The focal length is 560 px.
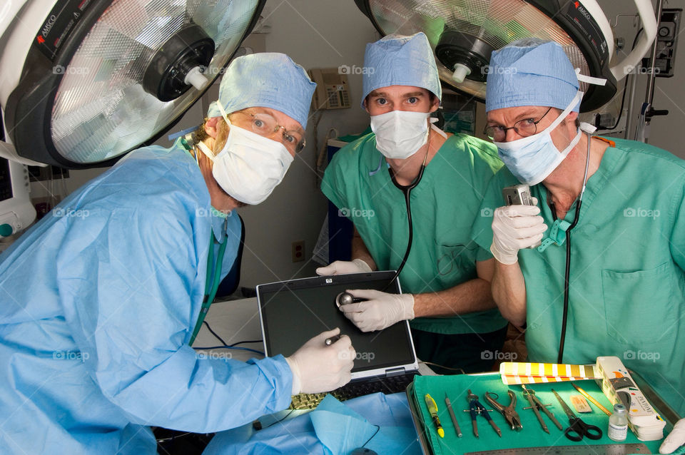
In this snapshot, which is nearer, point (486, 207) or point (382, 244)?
point (486, 207)

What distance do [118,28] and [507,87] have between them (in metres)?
0.77

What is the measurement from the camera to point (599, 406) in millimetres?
1054

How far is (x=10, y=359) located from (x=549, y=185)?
3.77 ft

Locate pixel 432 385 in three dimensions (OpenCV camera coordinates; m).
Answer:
(0.18, 0.32, 1.13)

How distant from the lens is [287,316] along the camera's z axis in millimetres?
1394

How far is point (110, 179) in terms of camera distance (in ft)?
3.29

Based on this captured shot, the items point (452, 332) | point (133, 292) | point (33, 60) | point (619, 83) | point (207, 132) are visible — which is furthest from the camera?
point (619, 83)

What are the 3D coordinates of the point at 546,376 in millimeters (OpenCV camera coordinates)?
(416, 304, 1138)

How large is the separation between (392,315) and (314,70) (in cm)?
221

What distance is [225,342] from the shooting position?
1519 millimetres

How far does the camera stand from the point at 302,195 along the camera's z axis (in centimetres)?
343

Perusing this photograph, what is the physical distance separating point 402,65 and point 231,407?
966 millimetres

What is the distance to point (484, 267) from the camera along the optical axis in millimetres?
1536

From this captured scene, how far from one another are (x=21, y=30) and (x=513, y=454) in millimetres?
985

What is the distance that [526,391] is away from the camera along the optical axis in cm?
111

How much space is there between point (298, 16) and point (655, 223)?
8.19 ft

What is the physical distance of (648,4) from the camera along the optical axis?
3.26 ft

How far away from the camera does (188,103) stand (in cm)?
115

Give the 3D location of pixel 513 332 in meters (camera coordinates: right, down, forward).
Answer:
(0.99, 0.61, 3.23)

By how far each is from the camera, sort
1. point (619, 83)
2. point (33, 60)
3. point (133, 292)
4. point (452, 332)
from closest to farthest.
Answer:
point (33, 60) → point (133, 292) → point (452, 332) → point (619, 83)

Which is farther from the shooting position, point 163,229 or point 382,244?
point 382,244

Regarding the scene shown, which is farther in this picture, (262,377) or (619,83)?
(619,83)
